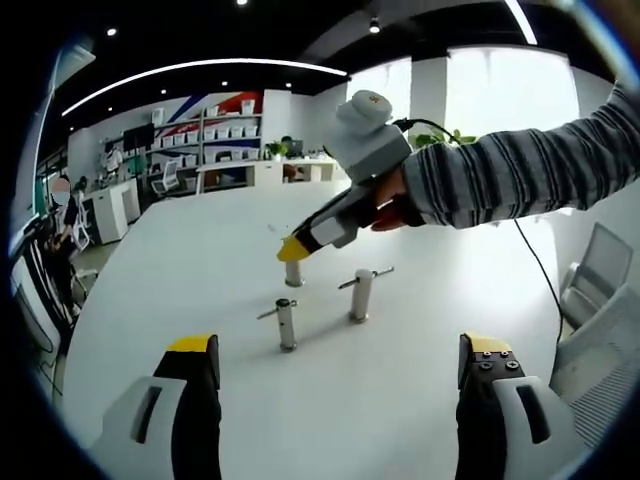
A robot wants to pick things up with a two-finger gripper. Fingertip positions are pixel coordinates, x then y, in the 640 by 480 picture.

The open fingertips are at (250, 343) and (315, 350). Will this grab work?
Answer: No

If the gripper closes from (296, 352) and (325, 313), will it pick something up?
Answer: No

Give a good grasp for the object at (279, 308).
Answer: [[272, 318], [301, 334]]

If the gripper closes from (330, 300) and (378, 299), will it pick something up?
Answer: Yes

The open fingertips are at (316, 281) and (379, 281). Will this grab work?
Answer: No

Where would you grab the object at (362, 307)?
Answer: [[319, 298], [386, 294]]

